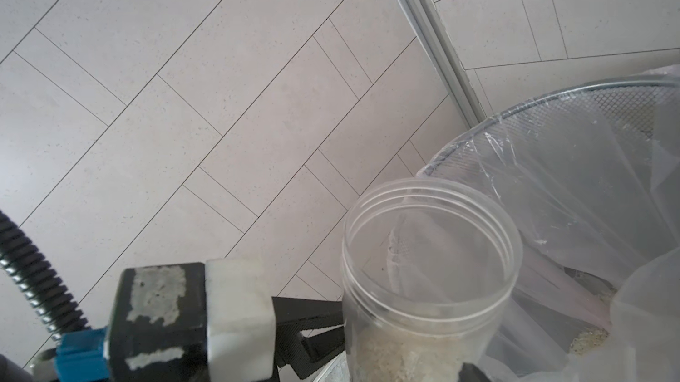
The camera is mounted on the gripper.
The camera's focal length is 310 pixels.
How far do the arm's fingertips sit from the plastic liner near (625, 188) (meters)? Just the number. Answer: 0.328
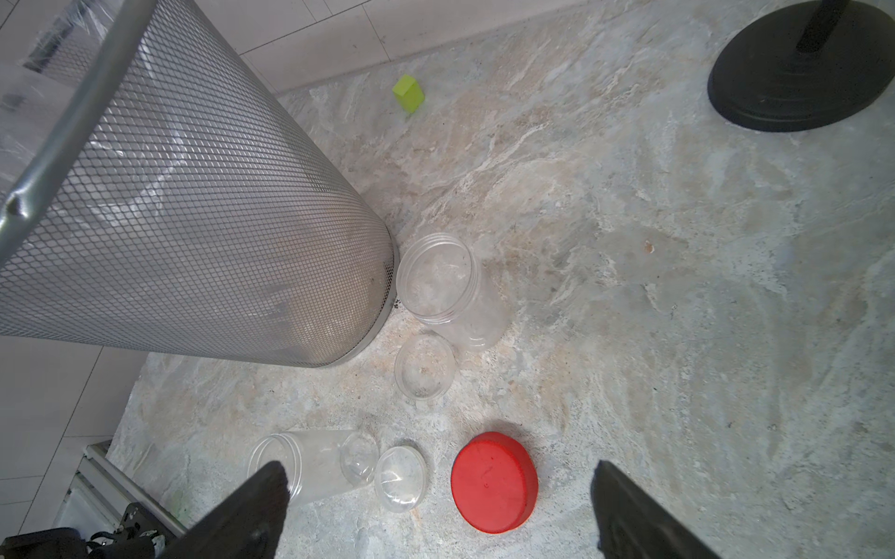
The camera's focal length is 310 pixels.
How far do the arm's fingertips sit from the black stand near (806, 66) (meters)? Just the number. Answer: 0.408
